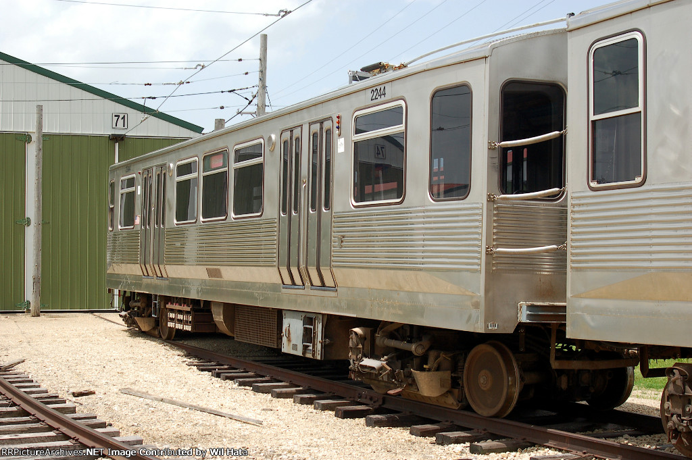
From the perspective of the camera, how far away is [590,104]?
599cm

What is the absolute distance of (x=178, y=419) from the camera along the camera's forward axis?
775 centimetres

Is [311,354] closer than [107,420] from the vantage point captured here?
No

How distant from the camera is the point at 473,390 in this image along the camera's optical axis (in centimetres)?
733

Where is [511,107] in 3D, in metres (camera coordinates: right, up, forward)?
(1.53, 1.14, 6.93)

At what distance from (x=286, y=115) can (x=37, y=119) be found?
608 inches

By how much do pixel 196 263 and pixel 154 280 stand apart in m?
2.56

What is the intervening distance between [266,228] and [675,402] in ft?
20.2

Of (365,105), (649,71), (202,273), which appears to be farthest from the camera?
(202,273)

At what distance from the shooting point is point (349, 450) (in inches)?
259

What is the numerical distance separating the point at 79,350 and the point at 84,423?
704 centimetres

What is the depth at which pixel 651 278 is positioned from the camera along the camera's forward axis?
5402 mm

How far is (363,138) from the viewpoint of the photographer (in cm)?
838

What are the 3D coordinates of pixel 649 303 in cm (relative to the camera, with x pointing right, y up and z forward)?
(220, -53, 542)

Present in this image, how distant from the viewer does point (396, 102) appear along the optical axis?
7.88 m

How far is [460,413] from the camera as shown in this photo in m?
7.32

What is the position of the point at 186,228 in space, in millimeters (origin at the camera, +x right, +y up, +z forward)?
(-2772, 23, 12984)

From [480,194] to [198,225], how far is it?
22.3 ft

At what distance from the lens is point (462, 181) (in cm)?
702

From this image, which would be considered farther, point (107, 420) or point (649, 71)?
point (107, 420)

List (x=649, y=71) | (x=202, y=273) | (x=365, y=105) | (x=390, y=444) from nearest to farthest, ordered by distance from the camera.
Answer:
(x=649, y=71)
(x=390, y=444)
(x=365, y=105)
(x=202, y=273)

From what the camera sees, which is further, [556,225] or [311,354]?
[311,354]

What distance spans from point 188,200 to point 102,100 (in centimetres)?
1303
